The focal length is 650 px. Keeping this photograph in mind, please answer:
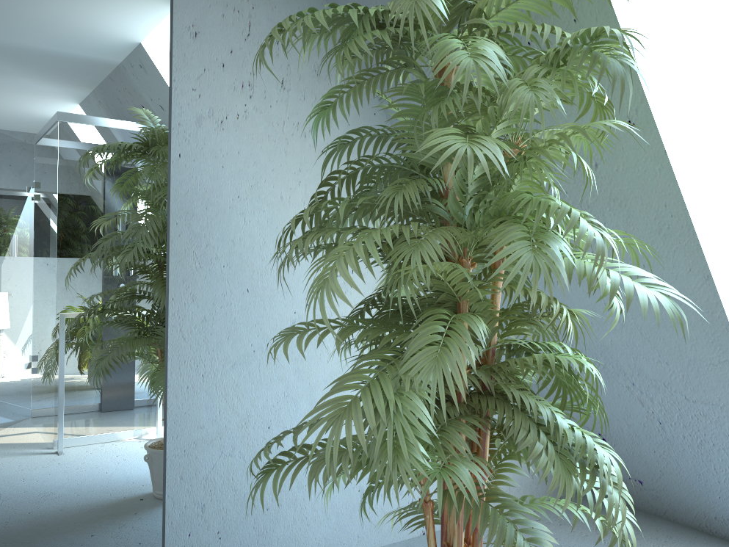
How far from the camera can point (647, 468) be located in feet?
9.65

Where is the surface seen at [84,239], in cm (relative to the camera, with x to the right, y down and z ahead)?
(-89, -11, 208)

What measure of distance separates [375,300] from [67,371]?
1053mm

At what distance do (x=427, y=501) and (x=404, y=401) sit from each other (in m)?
0.46

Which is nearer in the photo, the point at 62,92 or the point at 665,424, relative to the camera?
the point at 62,92

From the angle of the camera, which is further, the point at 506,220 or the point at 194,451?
the point at 194,451

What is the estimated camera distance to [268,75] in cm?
241

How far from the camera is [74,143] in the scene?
2056mm

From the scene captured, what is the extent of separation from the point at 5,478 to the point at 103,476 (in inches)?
11.1

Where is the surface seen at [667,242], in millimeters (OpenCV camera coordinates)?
(981, -100, 2100)

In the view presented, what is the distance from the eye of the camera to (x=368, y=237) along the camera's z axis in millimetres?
1247

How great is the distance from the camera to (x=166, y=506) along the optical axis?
7.29ft

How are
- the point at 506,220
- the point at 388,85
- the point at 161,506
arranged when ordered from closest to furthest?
the point at 506,220 → the point at 388,85 → the point at 161,506

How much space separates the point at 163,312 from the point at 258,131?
29.0 inches

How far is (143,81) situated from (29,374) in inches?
39.7

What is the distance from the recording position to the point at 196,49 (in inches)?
88.8

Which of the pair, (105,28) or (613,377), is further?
(613,377)

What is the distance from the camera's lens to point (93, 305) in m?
2.10

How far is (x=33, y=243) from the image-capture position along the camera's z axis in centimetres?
200

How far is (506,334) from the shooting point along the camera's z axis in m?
1.62

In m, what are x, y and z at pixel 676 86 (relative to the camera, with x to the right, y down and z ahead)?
(0.93, -0.56, 1.93)

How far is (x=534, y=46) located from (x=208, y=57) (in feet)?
3.64

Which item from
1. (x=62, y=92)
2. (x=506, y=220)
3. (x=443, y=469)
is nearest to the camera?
(x=443, y=469)
